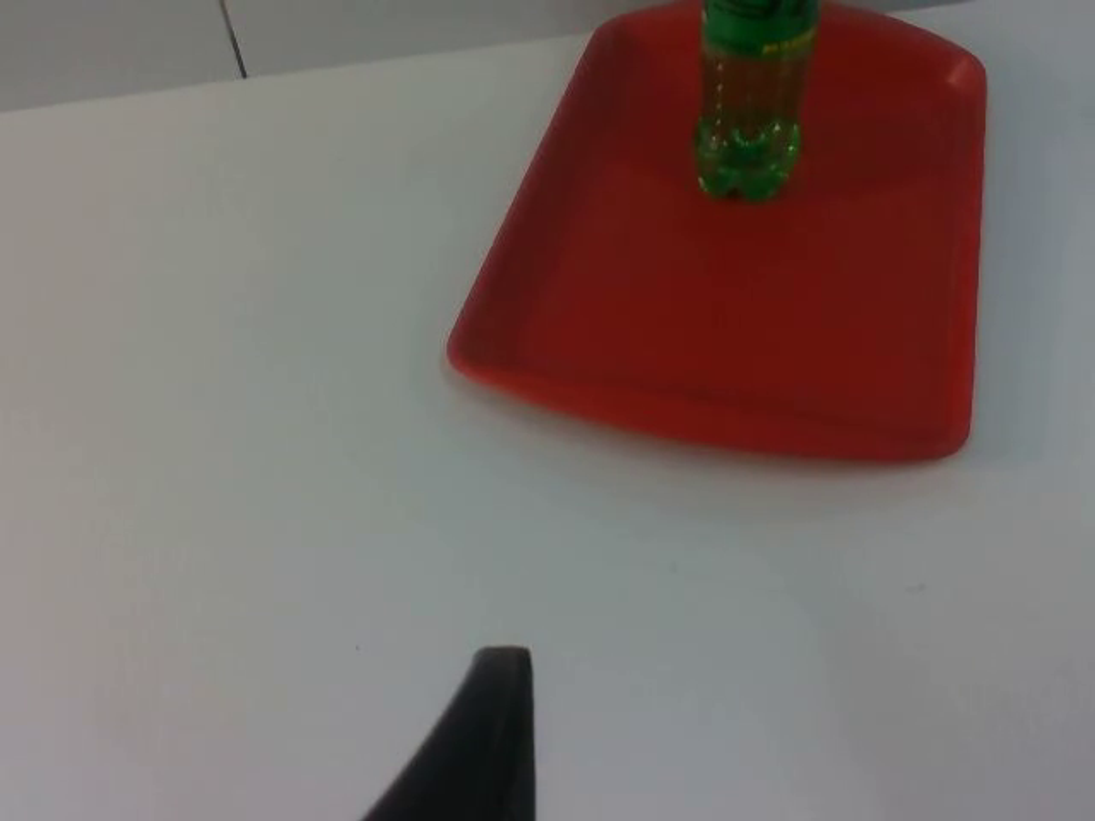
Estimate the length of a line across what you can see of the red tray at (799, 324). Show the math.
Real span ~ 25.7 cm
Edge pixels: (508, 214), (978, 238)
Span in the image = sqrt((978 - 508)**2 + (238 - 214)**2) = 471 px
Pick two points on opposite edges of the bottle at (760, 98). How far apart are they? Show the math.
Real span ~ 5.2 cm
Edge pixels: (703, 95), (800, 101)
Span in the image = sqrt((800 - 703)**2 + (101 - 95)**2) = 97 px
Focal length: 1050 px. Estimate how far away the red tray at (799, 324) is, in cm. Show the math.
Depth = focal length * real span / span in the image = 1050 * 25.7 / 471 = 57.3 cm
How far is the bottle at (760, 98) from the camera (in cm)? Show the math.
Depth = focal length * real span / span in the image = 1050 * 5.2 / 97 = 56.3 cm
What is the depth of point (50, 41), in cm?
67.0
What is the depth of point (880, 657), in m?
0.427
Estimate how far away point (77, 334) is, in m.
0.563
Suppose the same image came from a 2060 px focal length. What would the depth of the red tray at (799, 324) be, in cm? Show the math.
Depth = focal length * real span / span in the image = 2060 * 25.7 / 471 = 112.4 cm
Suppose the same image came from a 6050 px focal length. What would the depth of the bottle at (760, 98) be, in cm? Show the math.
Depth = focal length * real span / span in the image = 6050 * 5.2 / 97 = 324.3 cm
